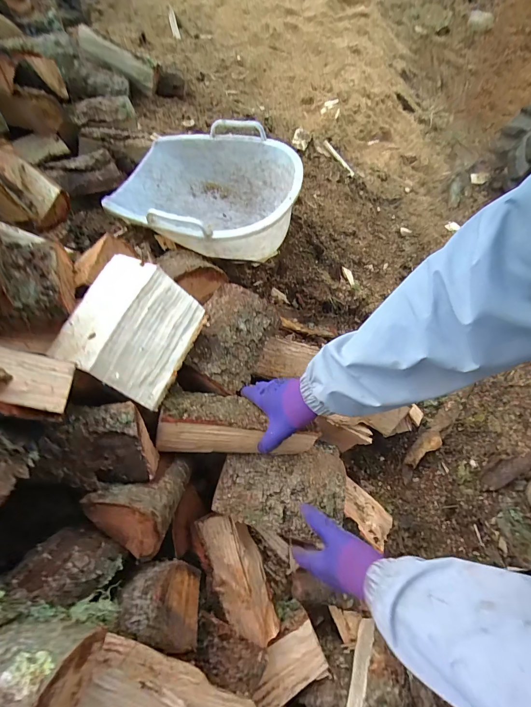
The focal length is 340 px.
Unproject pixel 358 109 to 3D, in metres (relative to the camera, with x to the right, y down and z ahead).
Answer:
(0.428, -1.124, 1.561)

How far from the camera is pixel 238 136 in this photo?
3.135ft

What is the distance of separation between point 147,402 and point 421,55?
2.474 m

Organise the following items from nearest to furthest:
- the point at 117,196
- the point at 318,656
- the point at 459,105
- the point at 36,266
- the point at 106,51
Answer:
the point at 36,266
the point at 318,656
the point at 117,196
the point at 106,51
the point at 459,105

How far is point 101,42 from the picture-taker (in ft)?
3.507

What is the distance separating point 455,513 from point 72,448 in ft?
3.032

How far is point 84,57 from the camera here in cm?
104.3

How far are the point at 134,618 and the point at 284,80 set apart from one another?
1.926 m

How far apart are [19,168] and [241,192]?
0.542 meters

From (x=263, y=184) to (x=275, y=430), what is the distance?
2.560 feet

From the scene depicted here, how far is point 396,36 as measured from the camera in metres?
1.890

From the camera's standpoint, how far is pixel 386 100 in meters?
1.675

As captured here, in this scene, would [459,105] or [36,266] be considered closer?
[36,266]

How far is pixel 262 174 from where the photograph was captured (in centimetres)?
96.9

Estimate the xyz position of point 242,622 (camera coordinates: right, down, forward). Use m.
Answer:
(-0.037, 0.421, 0.529)

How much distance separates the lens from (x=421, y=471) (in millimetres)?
901

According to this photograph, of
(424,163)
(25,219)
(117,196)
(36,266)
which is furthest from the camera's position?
(424,163)

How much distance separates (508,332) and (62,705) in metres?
0.459

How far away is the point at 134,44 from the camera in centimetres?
139.3

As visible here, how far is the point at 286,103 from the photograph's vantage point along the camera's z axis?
145.4 cm

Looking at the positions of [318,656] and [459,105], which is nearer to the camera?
[318,656]

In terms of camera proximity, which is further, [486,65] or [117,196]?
[486,65]

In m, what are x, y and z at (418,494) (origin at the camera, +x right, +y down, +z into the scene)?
(0.393, 0.362, 0.868)
